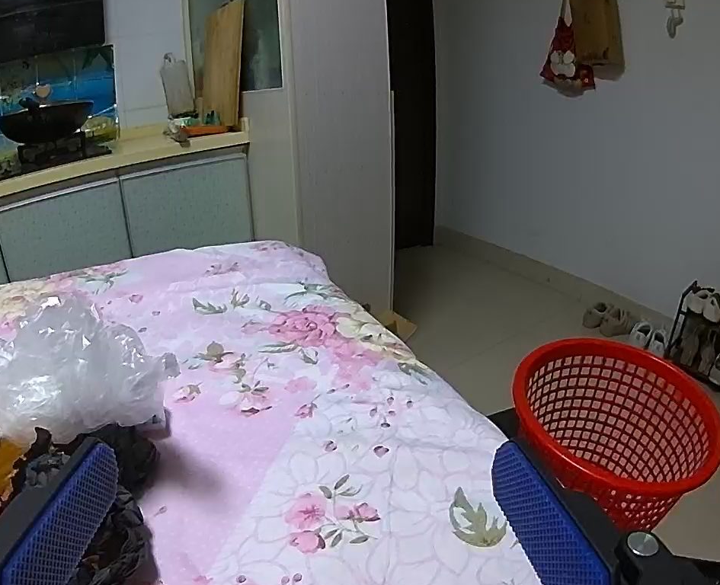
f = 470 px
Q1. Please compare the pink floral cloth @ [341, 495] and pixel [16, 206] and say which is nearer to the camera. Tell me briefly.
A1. The closer one is the pink floral cloth @ [341, 495].

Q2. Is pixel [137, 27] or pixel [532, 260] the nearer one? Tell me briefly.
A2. Pixel [137, 27], it seems.

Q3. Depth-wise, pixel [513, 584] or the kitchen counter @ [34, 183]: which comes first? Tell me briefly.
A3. Pixel [513, 584] is the nearer one.

